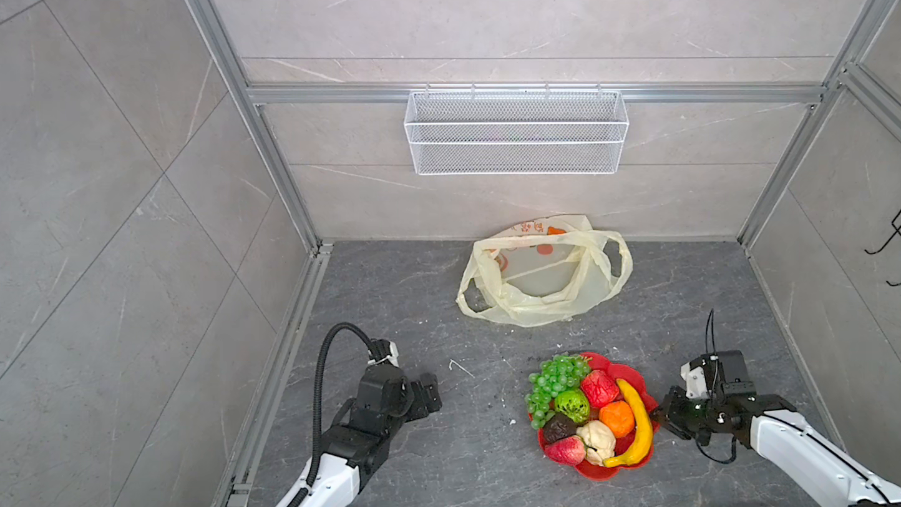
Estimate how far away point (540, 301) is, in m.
1.036
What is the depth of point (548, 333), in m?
1.048
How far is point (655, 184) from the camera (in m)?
1.125
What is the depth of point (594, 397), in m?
0.892
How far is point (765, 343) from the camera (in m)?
1.034
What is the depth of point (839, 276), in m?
0.944
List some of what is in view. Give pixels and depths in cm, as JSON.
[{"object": "translucent yellowish plastic bag", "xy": [547, 270], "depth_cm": 116.1}]
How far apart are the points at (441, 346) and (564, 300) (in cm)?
30.2
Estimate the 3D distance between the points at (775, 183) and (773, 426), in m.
0.736
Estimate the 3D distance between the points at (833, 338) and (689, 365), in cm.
37.1
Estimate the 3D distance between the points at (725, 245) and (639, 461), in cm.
69.7
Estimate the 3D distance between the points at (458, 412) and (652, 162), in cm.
71.4
